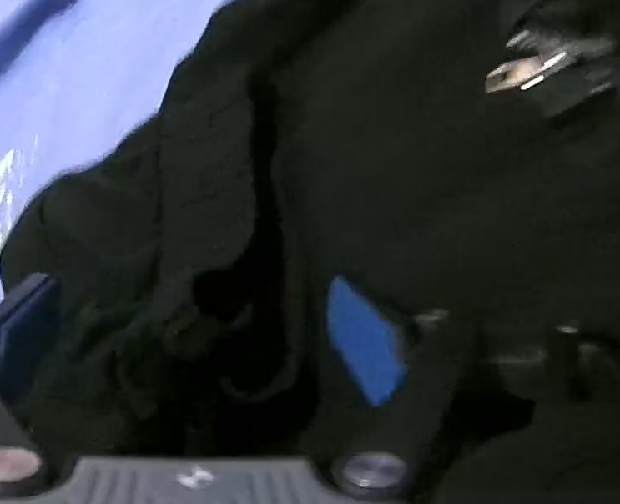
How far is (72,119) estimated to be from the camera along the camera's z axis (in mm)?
412

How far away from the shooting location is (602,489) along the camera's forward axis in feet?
0.196

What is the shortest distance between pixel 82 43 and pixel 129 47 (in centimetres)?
9.0

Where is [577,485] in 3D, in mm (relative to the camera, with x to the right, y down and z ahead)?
(30, 26, 61)

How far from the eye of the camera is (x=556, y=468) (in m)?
0.063

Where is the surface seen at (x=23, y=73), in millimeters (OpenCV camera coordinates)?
(-271, -167, 535)

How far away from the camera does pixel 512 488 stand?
0.061 metres

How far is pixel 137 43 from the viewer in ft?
1.270

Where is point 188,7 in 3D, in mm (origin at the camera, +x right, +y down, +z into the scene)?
(-72, -149, 358)

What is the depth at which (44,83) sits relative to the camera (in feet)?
1.576

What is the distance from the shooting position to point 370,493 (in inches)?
2.46

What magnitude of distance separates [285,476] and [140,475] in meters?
0.015

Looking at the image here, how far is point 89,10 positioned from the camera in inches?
18.54

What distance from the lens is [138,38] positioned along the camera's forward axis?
390 millimetres
